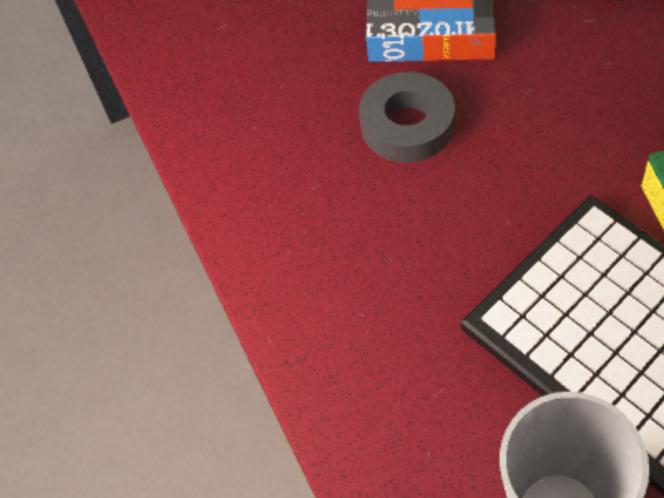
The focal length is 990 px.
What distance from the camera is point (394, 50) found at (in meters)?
0.737

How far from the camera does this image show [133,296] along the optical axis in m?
1.588

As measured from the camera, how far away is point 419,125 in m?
0.689

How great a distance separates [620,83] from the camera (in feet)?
2.345

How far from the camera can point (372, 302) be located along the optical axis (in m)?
0.642
